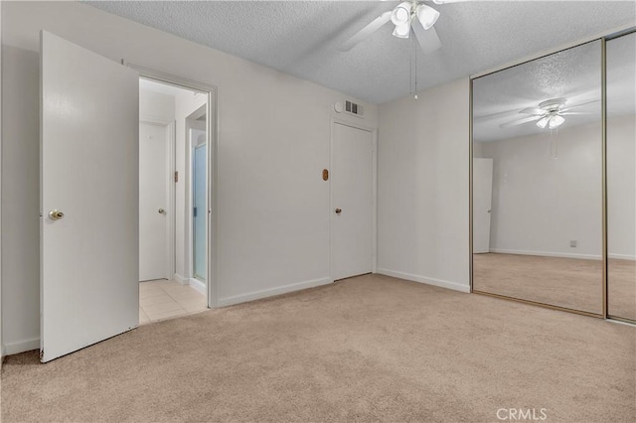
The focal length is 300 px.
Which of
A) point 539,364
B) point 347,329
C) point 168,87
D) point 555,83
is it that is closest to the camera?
point 539,364

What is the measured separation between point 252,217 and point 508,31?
2.86m

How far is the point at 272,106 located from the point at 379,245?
2471 mm

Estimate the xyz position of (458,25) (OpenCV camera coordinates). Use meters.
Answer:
(1.15, -1.52, 2.45)

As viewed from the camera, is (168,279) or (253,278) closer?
(253,278)

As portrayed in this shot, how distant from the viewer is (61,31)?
7.06 ft

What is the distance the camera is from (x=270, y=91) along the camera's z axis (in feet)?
10.8

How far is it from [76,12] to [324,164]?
2598 mm

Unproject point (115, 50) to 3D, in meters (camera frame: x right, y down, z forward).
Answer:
(-1.59, -1.27, 2.37)

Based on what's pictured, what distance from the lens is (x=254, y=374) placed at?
1722mm

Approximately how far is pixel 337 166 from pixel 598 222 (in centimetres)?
269

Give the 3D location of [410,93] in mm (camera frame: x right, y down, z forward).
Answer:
(1238, -1569, 4008)

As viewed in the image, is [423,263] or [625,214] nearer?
[625,214]

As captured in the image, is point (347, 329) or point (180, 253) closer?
point (347, 329)

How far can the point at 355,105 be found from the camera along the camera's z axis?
416 cm

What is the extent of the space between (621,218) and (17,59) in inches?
187

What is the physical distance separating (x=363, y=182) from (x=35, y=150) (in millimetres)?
3452

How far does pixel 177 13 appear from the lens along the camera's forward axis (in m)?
2.34

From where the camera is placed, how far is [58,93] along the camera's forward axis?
1.93m

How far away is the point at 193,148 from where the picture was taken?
3943 millimetres

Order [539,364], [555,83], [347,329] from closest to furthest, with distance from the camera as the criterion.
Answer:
[539,364] < [347,329] < [555,83]

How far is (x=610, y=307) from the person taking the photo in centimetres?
260

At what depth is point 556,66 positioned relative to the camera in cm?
285
